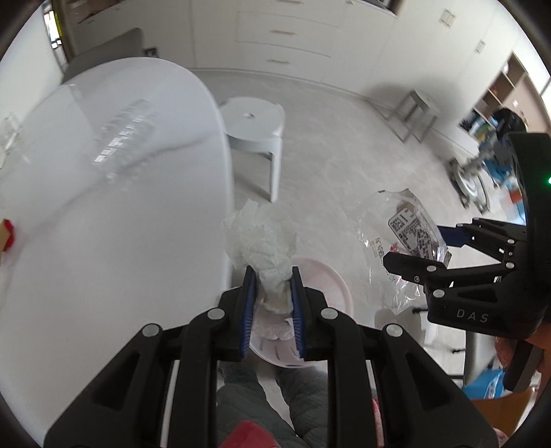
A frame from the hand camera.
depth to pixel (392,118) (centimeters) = 158.9
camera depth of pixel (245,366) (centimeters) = 76.1
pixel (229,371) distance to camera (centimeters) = 69.8
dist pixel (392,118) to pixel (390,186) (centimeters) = 89.7
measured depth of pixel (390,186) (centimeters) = 124.8
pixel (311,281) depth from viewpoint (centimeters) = 54.2
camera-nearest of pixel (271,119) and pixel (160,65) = pixel (160,65)
